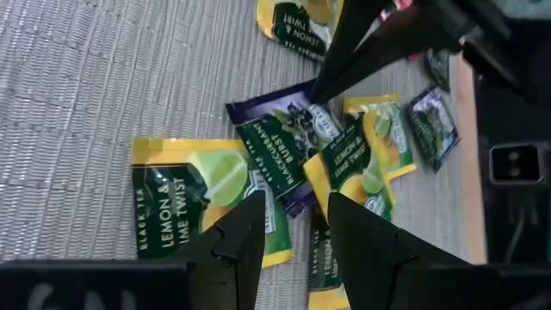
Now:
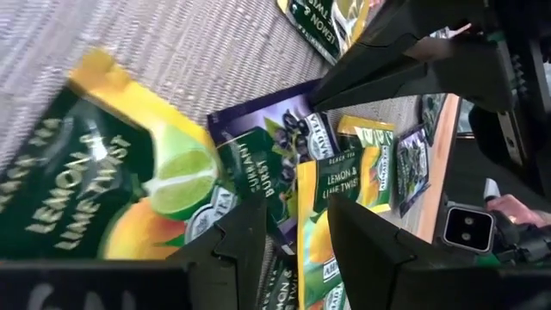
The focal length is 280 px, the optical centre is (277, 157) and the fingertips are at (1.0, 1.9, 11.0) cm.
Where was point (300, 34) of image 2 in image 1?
[288, 48]
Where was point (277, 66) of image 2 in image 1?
[276, 78]
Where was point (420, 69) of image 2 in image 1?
[384, 44]
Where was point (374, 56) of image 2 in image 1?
[350, 44]
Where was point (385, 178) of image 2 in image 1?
[403, 141]
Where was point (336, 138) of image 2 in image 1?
[339, 120]
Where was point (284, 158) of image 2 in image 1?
[295, 135]
